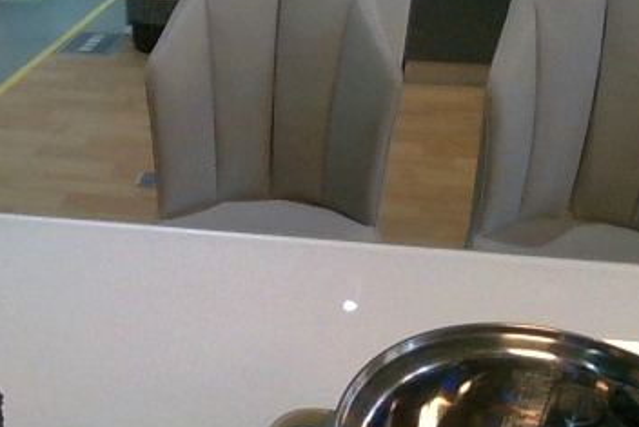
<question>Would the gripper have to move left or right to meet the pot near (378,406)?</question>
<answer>Looks like right.</answer>
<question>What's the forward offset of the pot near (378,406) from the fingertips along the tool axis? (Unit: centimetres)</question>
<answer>Around 24.3 centimetres forward.</answer>
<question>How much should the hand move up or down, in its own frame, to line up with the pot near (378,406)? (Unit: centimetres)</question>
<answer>You'd move 21.7 centimetres down.</answer>
